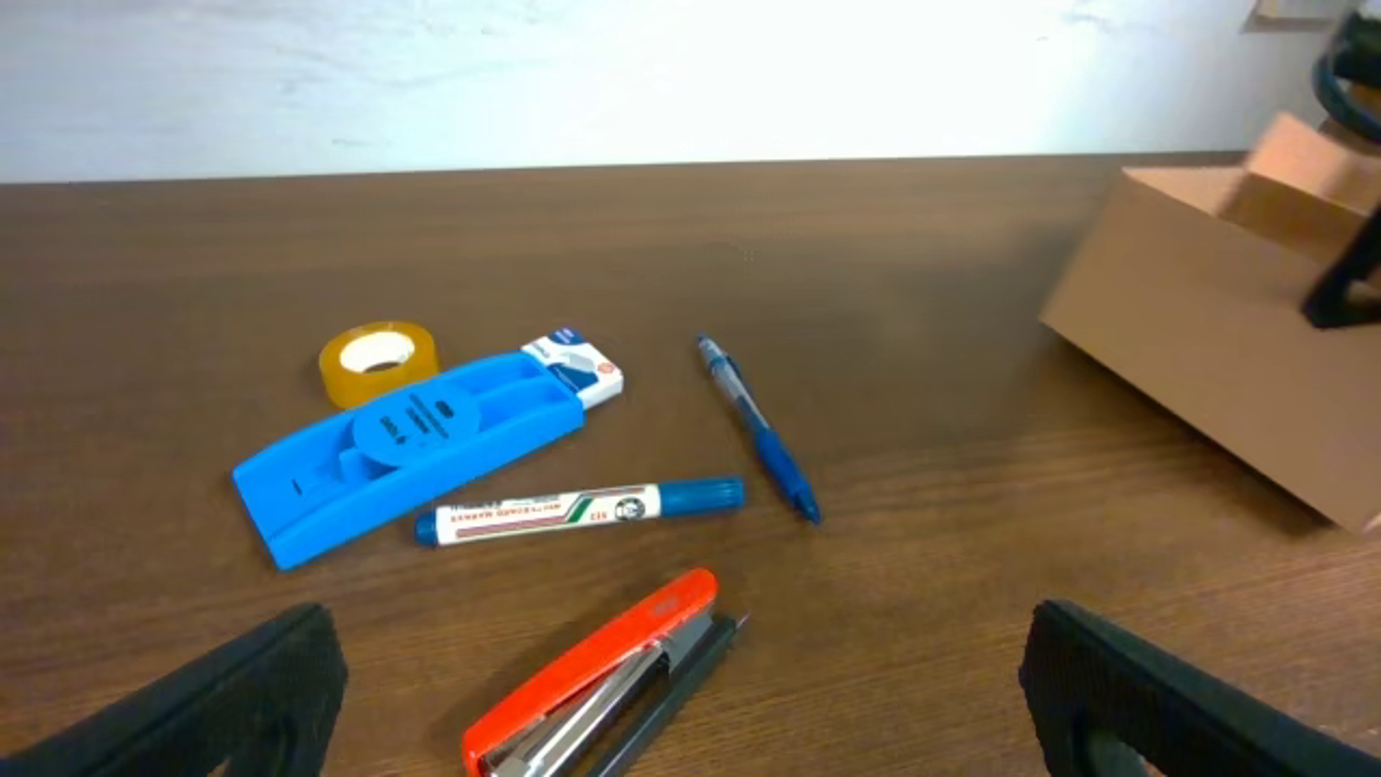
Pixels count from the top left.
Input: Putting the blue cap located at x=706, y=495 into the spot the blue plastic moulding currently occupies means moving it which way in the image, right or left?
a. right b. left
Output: b. left
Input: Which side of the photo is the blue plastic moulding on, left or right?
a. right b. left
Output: b. left
